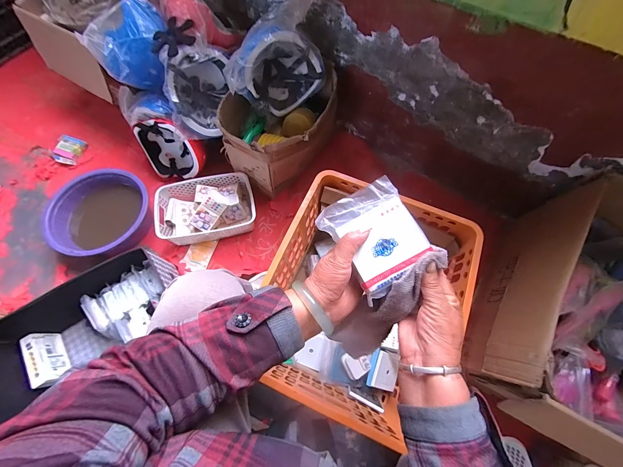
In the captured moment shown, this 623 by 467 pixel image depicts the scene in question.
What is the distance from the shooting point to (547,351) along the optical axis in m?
0.48

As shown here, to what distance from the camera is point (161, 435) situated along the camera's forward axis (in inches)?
9.44

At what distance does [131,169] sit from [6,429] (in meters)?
1.02

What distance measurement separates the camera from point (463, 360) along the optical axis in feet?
2.27

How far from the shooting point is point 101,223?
2.883 feet

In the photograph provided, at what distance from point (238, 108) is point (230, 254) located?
45.8cm

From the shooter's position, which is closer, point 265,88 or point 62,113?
point 265,88

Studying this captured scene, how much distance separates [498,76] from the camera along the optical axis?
603 millimetres

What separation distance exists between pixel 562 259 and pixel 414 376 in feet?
1.72

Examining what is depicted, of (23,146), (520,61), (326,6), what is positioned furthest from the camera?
(23,146)

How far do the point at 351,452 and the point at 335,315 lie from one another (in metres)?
0.59

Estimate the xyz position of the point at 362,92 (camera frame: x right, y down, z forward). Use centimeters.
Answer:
(16.4, -45.2, 84.9)

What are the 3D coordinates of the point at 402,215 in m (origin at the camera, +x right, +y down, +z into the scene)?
(0.110, -0.021, 0.321)

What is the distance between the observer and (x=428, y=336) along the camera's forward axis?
0.28 meters

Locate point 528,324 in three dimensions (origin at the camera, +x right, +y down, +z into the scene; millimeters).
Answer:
(444, 187, 541)

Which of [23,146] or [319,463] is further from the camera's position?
[23,146]

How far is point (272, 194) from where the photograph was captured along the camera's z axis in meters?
0.88

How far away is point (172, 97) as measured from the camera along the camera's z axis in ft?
2.41

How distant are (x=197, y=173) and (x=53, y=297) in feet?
1.68

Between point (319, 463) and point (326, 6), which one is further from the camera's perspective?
point (326, 6)

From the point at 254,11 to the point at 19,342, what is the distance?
1.12 metres

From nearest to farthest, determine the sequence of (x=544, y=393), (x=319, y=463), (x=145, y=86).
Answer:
1. (x=319, y=463)
2. (x=544, y=393)
3. (x=145, y=86)

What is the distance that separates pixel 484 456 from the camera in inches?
9.37
